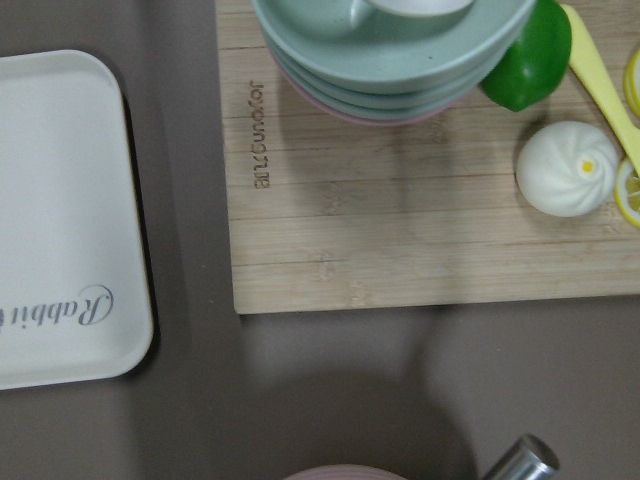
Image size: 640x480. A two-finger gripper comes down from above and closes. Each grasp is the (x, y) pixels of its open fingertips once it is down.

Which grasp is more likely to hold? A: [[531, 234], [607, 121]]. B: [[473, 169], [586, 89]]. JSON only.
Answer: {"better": "A", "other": "slips"}

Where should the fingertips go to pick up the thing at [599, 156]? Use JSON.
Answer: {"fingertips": [[548, 110], [566, 233]]}

